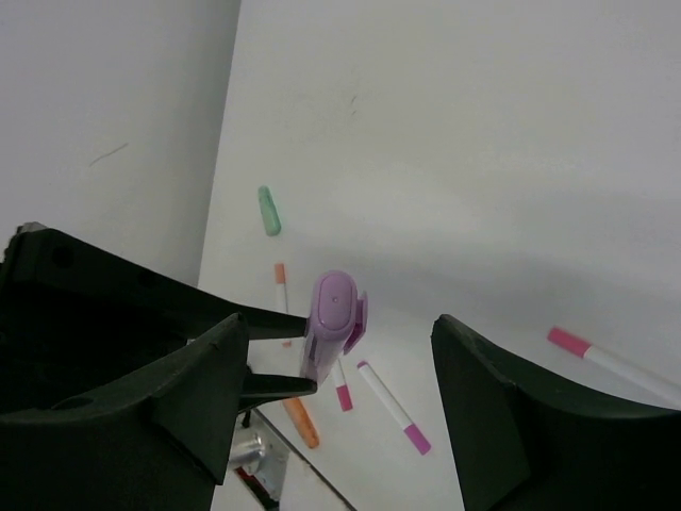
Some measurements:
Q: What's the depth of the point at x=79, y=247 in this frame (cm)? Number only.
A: 15.8
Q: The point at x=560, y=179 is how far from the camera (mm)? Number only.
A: 345
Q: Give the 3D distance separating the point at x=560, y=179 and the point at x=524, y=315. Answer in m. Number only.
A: 0.119
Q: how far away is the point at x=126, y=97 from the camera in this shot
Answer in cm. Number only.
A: 73.9
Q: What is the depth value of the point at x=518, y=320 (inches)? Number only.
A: 14.4
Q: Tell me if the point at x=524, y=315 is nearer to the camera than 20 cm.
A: no
